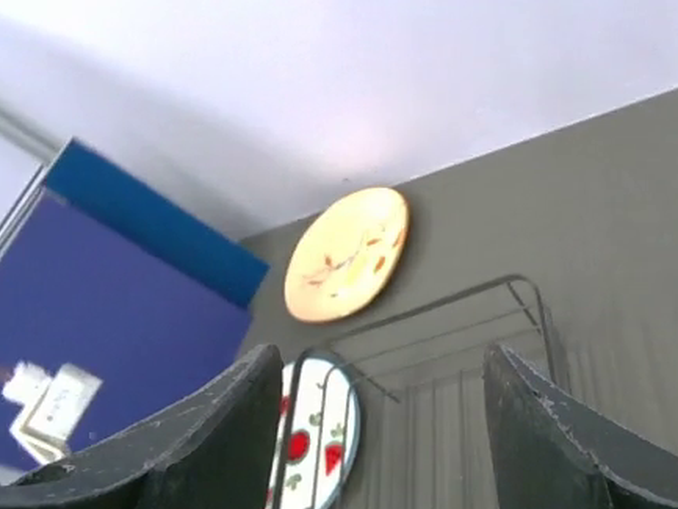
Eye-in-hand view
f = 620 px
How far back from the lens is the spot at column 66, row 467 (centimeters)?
8.0 cm

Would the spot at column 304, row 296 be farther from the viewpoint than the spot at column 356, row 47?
yep

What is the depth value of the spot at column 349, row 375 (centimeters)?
68.7 cm

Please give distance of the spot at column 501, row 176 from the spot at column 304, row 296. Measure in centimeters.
29.2 cm

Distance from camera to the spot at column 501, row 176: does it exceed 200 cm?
nope

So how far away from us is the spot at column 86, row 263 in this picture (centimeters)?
73.9 cm

